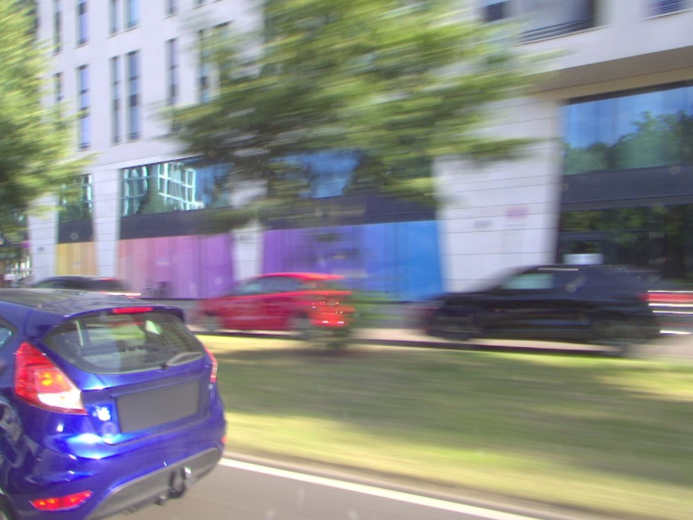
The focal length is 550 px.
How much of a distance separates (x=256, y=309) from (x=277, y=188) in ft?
11.7

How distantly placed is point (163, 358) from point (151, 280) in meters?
26.4

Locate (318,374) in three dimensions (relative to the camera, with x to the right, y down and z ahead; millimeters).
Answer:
(-407, 1592, 7961)

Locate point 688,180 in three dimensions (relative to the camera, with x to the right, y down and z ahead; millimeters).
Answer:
(10525, -2341, 18938)

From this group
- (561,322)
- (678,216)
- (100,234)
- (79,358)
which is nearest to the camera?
(79,358)

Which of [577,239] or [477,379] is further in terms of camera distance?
[577,239]

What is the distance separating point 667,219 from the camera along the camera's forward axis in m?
19.2

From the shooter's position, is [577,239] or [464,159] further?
[577,239]

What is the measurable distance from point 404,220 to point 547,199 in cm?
515

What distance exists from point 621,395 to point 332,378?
347 centimetres

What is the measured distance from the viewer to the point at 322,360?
8.86 m

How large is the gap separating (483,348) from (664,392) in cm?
421

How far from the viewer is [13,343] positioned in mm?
3005

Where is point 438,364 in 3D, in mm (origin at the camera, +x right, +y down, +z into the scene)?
(1340, 1480, 8368)

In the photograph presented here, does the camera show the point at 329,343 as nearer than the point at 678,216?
Yes

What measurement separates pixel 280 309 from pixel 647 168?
45.4 feet

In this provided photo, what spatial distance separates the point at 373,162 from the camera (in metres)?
9.15

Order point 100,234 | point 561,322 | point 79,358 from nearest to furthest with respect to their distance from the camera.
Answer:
1. point 79,358
2. point 561,322
3. point 100,234

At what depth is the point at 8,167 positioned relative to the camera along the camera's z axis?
1208cm

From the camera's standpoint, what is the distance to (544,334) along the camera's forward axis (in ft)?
32.1

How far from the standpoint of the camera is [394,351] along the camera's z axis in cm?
964

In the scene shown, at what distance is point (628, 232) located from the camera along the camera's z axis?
63.9 feet

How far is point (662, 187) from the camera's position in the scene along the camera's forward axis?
62.8ft
